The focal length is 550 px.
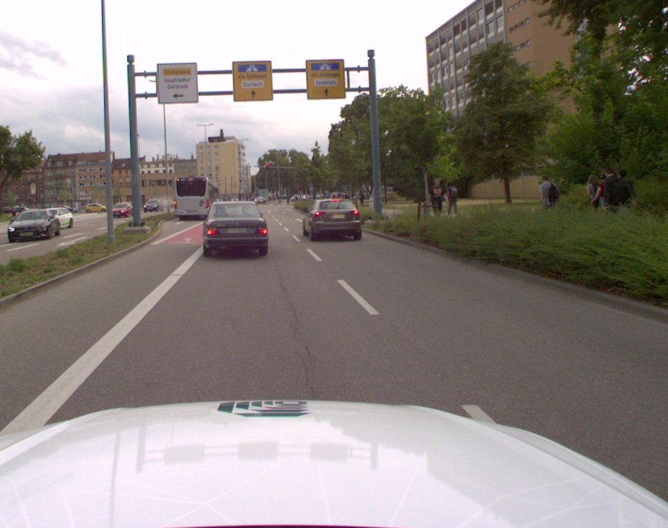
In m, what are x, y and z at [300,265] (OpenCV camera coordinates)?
(-0.79, 0.01, 11.96)

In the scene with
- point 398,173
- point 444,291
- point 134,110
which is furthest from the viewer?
point 398,173

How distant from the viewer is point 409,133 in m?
17.0

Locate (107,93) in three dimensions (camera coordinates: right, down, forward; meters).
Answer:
(-7.67, -5.63, 17.02)

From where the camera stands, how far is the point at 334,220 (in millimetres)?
18084

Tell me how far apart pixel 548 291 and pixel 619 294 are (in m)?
1.08

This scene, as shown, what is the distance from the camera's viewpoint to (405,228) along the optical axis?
742 inches

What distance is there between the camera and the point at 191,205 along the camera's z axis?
38.5 metres

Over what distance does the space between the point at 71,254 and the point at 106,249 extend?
5.50 ft

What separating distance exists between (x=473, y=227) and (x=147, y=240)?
433 inches

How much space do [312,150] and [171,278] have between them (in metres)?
36.0

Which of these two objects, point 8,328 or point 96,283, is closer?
point 8,328

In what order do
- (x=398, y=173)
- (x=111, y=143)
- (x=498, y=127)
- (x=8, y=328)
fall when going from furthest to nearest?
(x=398, y=173) > (x=498, y=127) > (x=111, y=143) > (x=8, y=328)

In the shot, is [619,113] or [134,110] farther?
[619,113]

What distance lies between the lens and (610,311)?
7271 mm

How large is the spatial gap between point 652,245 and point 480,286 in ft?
7.99

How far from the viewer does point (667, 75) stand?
2852 centimetres

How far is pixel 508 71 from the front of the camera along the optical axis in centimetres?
3684

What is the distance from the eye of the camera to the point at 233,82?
74.7ft

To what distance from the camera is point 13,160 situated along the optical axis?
53906 millimetres

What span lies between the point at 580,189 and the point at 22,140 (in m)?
55.3

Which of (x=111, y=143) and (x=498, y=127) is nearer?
(x=111, y=143)

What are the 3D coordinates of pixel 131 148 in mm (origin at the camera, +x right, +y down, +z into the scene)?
(-8820, -4867, 22225)
